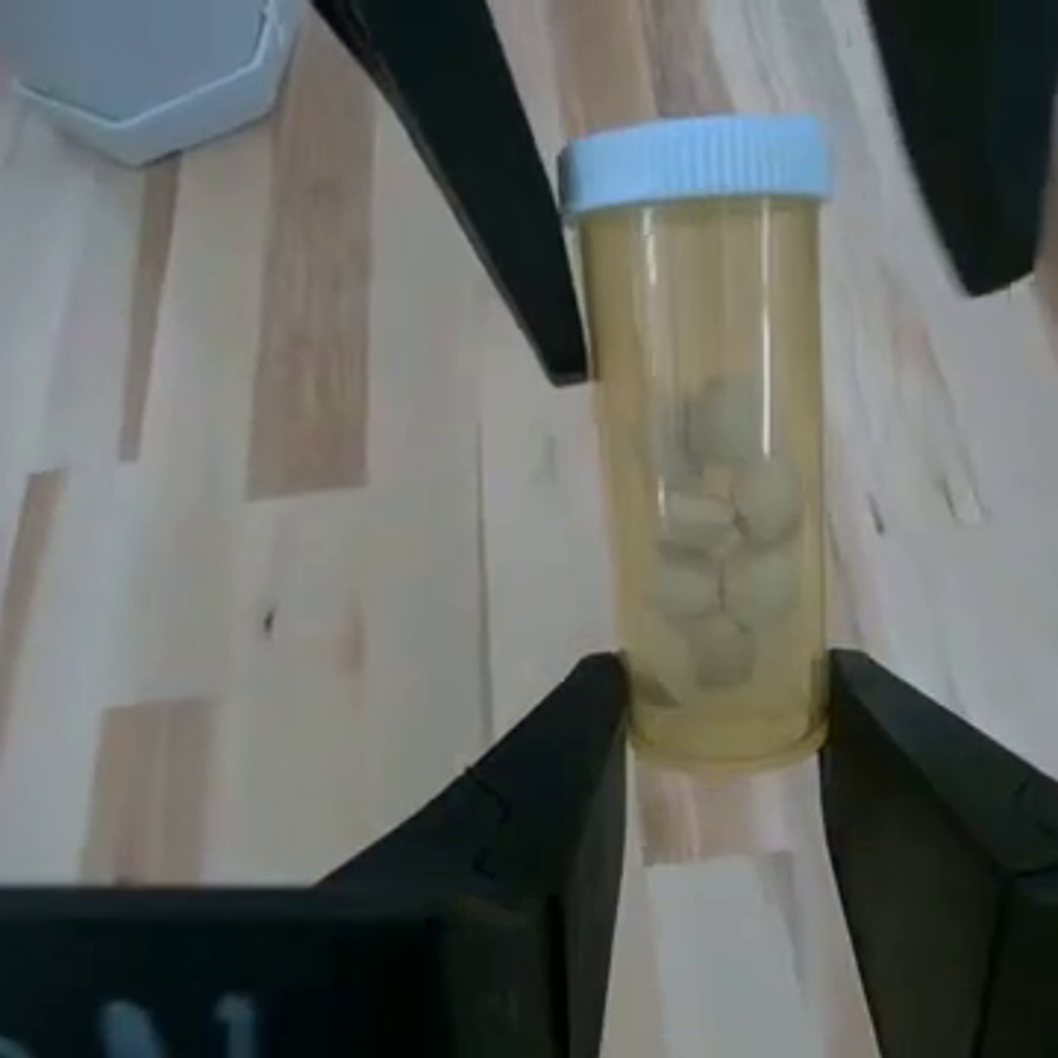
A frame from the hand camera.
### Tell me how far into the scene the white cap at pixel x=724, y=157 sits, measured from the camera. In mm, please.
About 82 millimeters.

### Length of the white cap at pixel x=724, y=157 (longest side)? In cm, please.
I'd say 2.6 centimeters.

